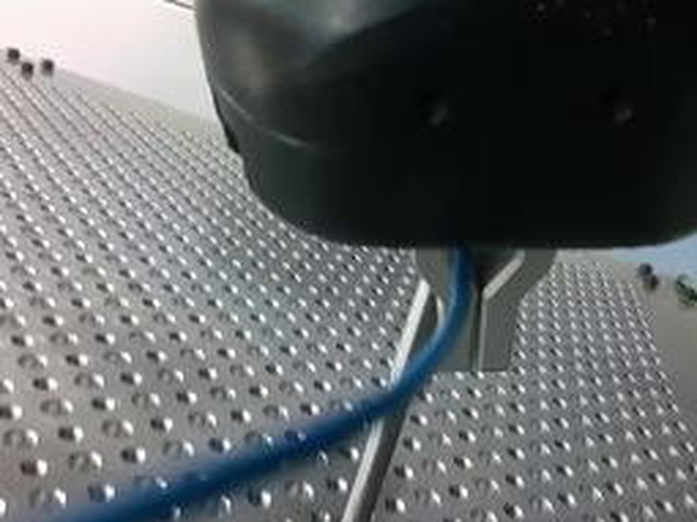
Input: How much distance separates the camera from the thin post located at <375, 463>? Measure in centimetres.
Output: 22.3 centimetres
Input: Distance of the spot at pixel <214, 230> from camera < 90 centimetres? Yes or no?
Output: yes
Input: How far does the spot at pixel <679, 482> lie from the point of view of this shot? Measure in centimetres.
Output: 32.7 centimetres
Input: The spot at pixel <159, 143> is how far from the camera? Measure in centimetres.
Output: 58.3 centimetres
Input: Estimate the real-world distance between the thin post located at <375, 463> and the spot at pixel <679, 482>. Measure in centimetres.
Output: 16.9 centimetres
